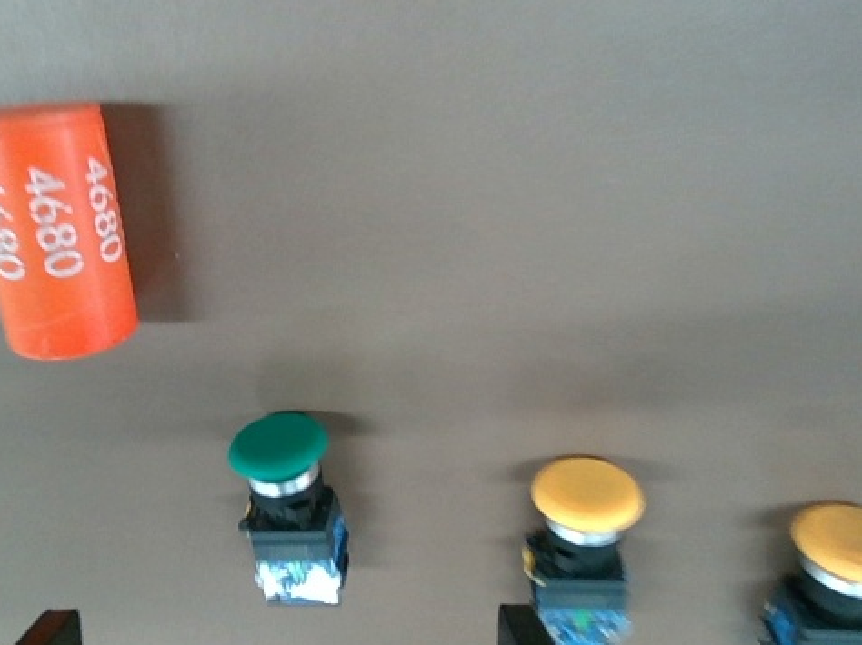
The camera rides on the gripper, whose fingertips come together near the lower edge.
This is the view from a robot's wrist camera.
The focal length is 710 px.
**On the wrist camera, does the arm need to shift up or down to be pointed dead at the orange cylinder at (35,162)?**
Move up in the image.

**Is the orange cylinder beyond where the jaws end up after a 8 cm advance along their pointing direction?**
no

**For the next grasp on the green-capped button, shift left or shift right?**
left

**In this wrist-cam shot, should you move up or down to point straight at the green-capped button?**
Head up to aim at the green-capped button.

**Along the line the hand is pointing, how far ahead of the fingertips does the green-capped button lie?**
Roughly 10.8 cm.

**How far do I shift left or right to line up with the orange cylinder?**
Close to 8.3 cm left.

